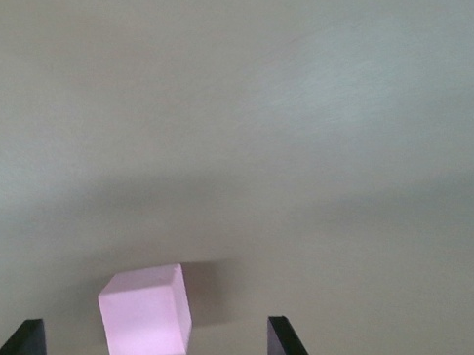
Operator: Is the gripper more to the left than the pink block at (144, 305) is?
Robot: no
Operator: Distance from the jaw tips to the pink block at (144, 305) along the approach axis in cm? A rough figure will do. Just the number.
Robot: 11
